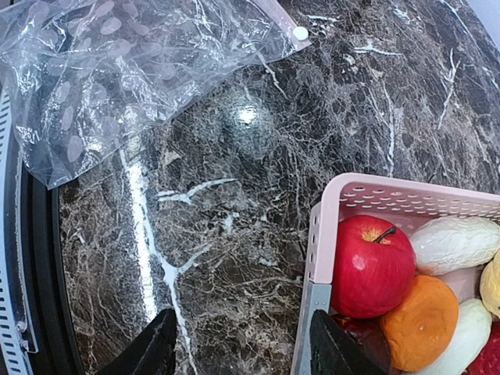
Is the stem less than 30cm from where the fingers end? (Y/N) Y.
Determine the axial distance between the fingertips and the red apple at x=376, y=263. 5.2cm.
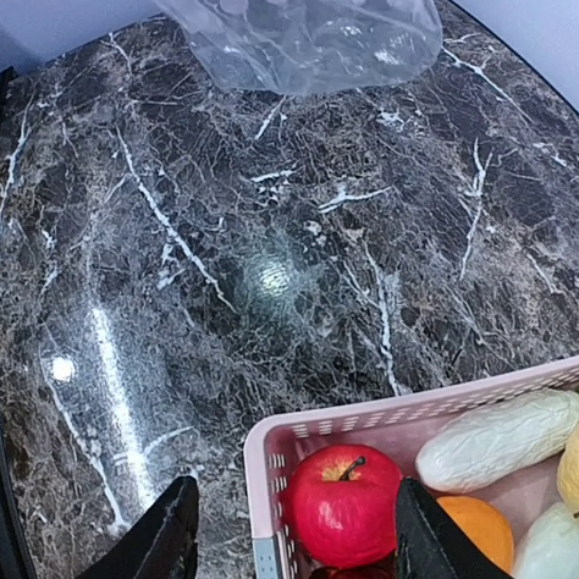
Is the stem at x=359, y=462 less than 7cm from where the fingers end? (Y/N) N.
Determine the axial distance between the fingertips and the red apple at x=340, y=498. 7.1cm.
